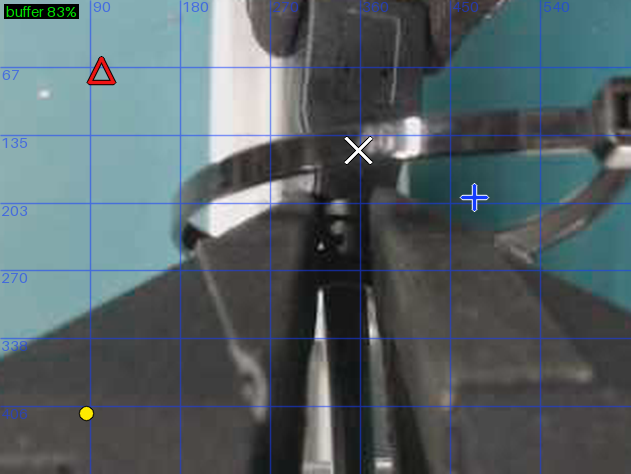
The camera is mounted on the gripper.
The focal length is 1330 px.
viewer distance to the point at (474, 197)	22 cm
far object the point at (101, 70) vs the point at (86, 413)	the point at (101, 70)
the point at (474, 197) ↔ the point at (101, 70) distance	7 cm
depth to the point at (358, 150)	16 cm
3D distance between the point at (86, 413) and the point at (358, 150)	9 cm
